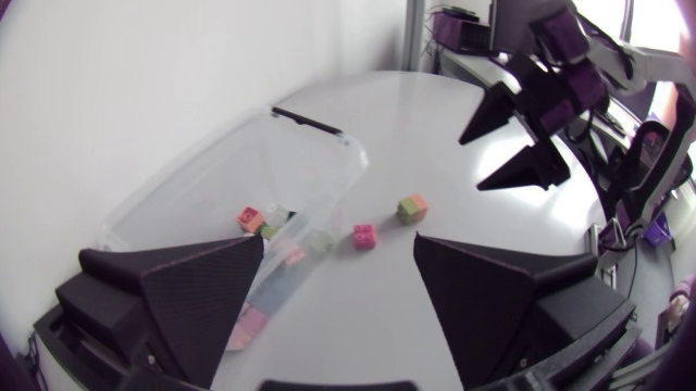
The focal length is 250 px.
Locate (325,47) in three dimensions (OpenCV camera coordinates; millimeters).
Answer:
(-42, -453, 775)

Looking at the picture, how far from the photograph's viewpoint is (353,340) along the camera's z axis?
0.264 meters

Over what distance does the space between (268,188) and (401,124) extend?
14.57 inches

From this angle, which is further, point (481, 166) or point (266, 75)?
point (266, 75)

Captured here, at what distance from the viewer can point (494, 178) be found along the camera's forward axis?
218 mm

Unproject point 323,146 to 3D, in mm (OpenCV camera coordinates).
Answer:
(-16, -36, 281)

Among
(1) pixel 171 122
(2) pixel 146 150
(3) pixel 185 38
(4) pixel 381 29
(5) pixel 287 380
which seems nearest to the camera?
(5) pixel 287 380

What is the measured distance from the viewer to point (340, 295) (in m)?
0.310

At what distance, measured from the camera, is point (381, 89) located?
0.736m

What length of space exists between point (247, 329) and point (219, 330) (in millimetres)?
215

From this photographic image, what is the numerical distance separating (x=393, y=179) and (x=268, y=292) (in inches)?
12.35

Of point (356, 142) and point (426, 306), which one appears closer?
point (356, 142)

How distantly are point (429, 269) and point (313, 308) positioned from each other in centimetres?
26.0

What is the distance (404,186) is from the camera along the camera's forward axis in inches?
17.68

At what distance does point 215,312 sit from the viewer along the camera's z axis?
62mm

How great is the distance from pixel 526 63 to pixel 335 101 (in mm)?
562

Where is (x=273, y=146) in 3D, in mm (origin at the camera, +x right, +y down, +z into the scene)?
(-91, -44, 339)

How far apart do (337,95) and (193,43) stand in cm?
43.6

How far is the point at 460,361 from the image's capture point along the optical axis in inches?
2.29

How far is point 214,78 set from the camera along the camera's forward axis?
1.619ft

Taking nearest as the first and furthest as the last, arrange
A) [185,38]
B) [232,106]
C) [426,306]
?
[426,306] → [185,38] → [232,106]

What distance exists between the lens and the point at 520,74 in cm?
16.5

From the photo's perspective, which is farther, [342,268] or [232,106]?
[232,106]
